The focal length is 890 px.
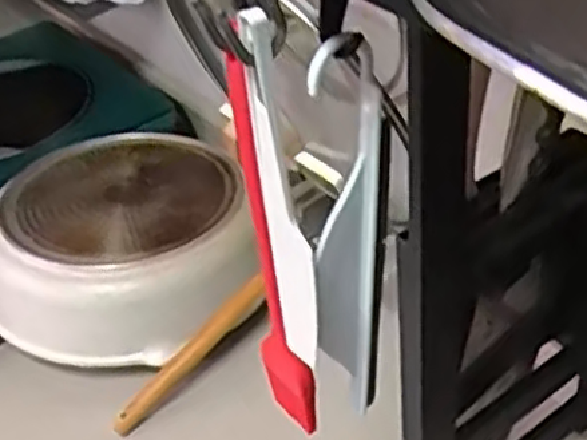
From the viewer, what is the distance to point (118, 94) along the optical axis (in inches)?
44.87

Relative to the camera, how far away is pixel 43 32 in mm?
1241

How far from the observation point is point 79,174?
879 mm

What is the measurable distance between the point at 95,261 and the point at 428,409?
1.136 feet

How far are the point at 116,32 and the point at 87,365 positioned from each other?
0.44 m

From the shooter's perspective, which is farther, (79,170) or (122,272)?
(79,170)

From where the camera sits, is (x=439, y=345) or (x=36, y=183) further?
(x=36, y=183)

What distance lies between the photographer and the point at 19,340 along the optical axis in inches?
31.71

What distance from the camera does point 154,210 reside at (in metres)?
0.80

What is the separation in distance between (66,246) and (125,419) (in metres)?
0.16

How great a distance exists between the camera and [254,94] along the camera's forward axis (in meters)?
0.30

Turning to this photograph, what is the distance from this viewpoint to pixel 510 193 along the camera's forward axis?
51.1cm

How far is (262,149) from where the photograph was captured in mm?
310

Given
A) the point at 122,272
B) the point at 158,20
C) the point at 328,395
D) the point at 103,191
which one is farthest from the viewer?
the point at 158,20

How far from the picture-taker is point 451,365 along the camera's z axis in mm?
558

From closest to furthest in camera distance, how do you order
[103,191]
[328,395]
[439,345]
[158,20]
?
[439,345], [328,395], [103,191], [158,20]

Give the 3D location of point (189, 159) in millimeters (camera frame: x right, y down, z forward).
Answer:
(-100, -57, 855)

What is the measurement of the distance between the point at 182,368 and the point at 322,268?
44.8 centimetres

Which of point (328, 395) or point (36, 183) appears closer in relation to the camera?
point (328, 395)

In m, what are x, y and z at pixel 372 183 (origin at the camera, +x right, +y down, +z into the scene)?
(0.030, -0.014, 0.341)

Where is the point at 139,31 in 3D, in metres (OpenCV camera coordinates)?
(-0.183, -0.225, 1.068)

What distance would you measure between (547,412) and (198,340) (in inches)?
11.62
